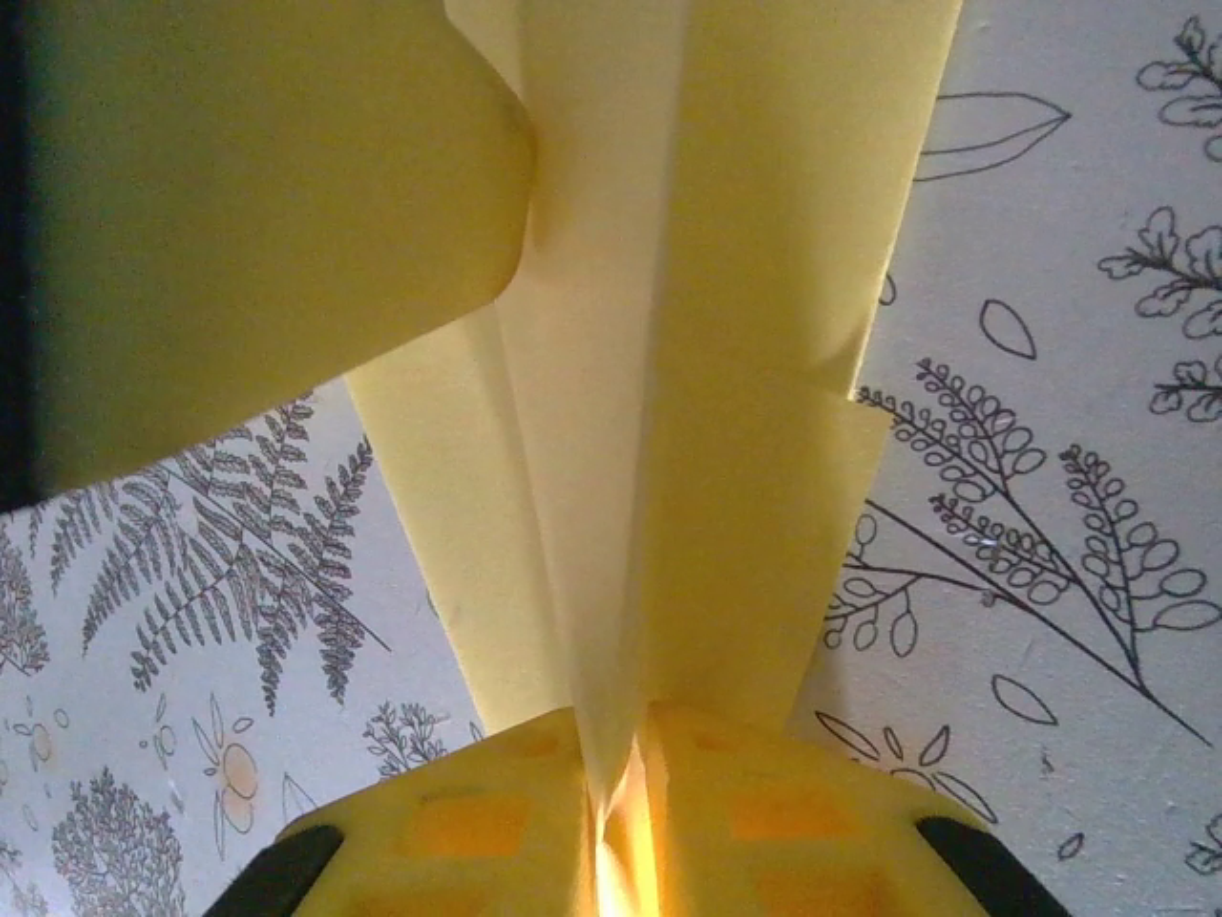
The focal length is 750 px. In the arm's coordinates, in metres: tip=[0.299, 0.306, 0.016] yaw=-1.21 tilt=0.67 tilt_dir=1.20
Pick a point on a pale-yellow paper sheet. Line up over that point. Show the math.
Pale-yellow paper sheet: at (732, 142)
Going straight down, the gripper lands at: (626, 742)
Error right in the picture ≈ 0.016 m
Error up in the picture ≈ 0.071 m
Picture right, in the arm's axes = (cos(yaw), sin(yaw)) = (cos(-1.21), sin(-1.21)) = (0.353, -0.936)
Picture up, in the arm's axes = (-sin(yaw), cos(yaw)) = (0.936, 0.353)
Move = error right × picture right + error up × picture up = 0.016 × (0.353, -0.936) + 0.071 × (0.936, 0.353) = (0.072, 0.010) m
Target = tip + move = (0.299, 0.306) + (0.072, 0.010) = (0.371, 0.316) m
Distance to move = √(0.072² + 0.010²) = 0.073 m
Lined up before the move (within 0.02 m)? 0.073 ≥ 0.02, so no
